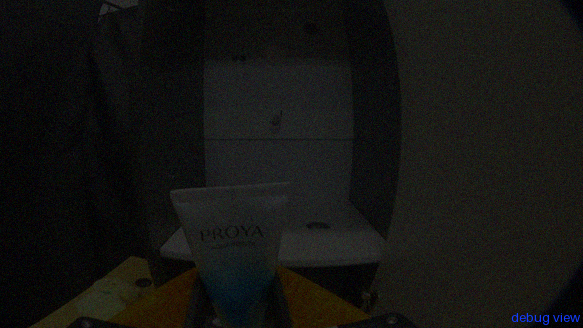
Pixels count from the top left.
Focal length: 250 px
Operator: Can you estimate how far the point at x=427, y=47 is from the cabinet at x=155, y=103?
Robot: 361 millimeters
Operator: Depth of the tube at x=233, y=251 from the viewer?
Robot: 105 millimeters
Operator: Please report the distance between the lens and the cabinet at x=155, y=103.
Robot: 314 millimeters
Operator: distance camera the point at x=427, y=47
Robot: 222 millimeters
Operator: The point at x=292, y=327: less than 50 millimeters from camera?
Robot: No
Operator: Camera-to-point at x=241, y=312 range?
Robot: 121 millimeters
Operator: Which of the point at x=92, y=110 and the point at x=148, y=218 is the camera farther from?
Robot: The point at x=92, y=110
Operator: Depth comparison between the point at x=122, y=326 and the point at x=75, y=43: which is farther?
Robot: The point at x=75, y=43
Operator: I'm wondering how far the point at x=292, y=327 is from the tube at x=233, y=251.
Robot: 47 millimeters
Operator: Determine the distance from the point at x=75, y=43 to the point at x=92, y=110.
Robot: 414 millimeters
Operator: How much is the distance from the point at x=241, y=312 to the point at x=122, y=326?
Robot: 75 millimeters
